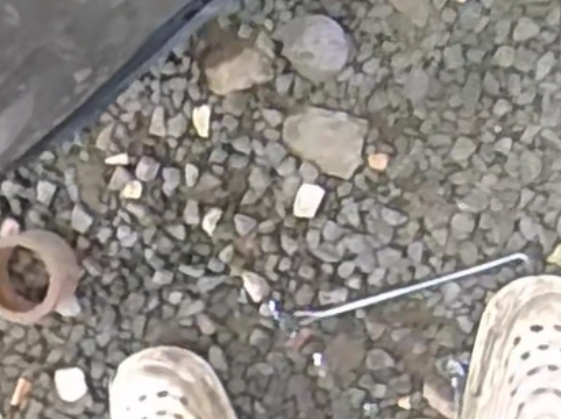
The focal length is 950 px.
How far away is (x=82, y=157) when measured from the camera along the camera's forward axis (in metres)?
1.040

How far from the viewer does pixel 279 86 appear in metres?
0.979

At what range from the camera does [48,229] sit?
1062 mm

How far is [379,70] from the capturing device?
95.4 centimetres

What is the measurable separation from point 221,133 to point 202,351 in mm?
237

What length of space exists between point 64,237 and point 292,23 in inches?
13.58

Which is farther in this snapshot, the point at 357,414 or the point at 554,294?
the point at 357,414

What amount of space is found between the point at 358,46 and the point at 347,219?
17.8cm

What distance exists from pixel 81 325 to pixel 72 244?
0.305 feet

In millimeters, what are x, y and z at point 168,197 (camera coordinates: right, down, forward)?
(-119, -12, 1027)

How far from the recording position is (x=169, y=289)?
40.91 inches

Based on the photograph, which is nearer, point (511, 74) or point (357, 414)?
point (511, 74)

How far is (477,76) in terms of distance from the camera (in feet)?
3.050

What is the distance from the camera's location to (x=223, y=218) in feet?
3.324

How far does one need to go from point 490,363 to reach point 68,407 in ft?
1.573

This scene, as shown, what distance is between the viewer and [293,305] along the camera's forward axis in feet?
3.315

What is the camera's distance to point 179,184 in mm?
1021

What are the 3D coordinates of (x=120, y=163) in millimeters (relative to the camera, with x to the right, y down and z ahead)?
(-171, -49, 1034)

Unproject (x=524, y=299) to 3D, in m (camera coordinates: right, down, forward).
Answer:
(0.231, 0.086, 0.883)

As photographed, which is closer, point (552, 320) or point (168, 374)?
point (552, 320)

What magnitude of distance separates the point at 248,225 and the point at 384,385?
0.733ft
